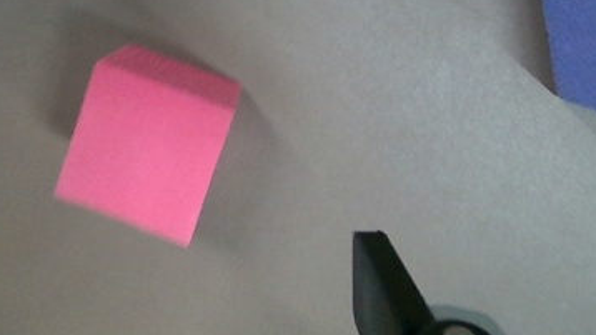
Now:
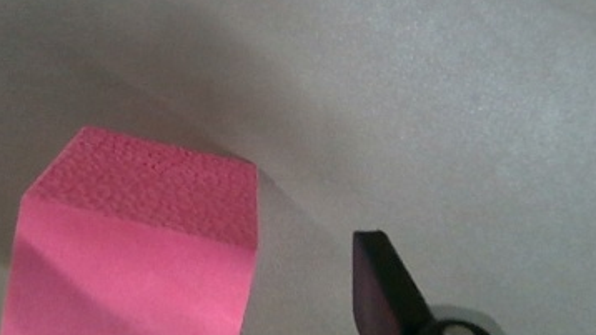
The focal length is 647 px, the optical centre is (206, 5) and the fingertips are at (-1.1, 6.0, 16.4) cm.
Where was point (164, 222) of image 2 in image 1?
[179, 89]
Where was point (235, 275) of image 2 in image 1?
[219, 122]
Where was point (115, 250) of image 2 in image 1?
[147, 101]
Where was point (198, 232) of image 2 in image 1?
[199, 97]
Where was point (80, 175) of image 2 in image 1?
[128, 62]
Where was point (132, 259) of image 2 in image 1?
[157, 107]
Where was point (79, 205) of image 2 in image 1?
[128, 72]
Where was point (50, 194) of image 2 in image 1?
[112, 63]
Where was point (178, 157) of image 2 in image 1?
[189, 69]
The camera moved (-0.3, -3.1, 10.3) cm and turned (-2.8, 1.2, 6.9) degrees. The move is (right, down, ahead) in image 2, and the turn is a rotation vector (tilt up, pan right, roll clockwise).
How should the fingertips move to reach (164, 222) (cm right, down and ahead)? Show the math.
In image 1: (179, 89)
Lens distortion: small
Corrected for the turn = (179, 89) rotated by (2.8, -1.2, -6.9) degrees = (174, 61)
Shift in y = 61 - 222 = -161 px
Pixels from centre = 61 - 5 = 56 px
Depth = (focal length * move down - pixels from centre * move ahead) / shift = (647 * (-3.1) - 56 * 10.3) / (-161) = (-2005.7 - 576.8) / (-161) = -2582.5 / (-161) = 16.0 cm
Right of the camera = (x - centre x) * depth / focal length = (164 - 206) * 16.0 / 647 = -1.0 cm
Down from the camera = (y - centre y) * depth / focal length = (222 - 5) * 16.0 / 647 = 5.4 cm
Offset = (right, down, depth) - fingertips = (-1.0, 5.4, 16.0) - (-1.1, 6.0, 16.4) = (0.1, -0.6, -0.4) cm
Would the fingertips close on that exact spot? yes
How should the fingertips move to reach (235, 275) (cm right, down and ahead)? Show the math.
In image 1: (219, 122)
Lens distortion: small
Corrected for the turn = (219, 122) rotated by (2.8, -1.2, -6.9) degrees = (217, 88)
Shift in y = 88 - 275 = -187 px
Pixels from centre = 88 - 5 = 83 px
Depth = (focal length * move down - pixels from centre * move ahead) / shift = (647 * (-3.1) - 83 * 10.3) / (-187) = (-2005.7 - 854.9) / (-187) = -2860.6 / (-187) = 15.3 cm
Right of the camera = (x - centre x) * depth / focal length = (235 - 206) * 15.3 / 647 = 0.7 cm
Down from the camera = (y - centre y) * depth / focal length = (275 - 5) * 15.3 / 647 = 6.4 cm
Offset = (right, down, depth) - fingertips = (0.7, 6.4, 15.3) - (-1.1, 6.0, 16.4) = (1.8, 0.4, -1.1) cm
Would the fingertips close on that exact spot? yes
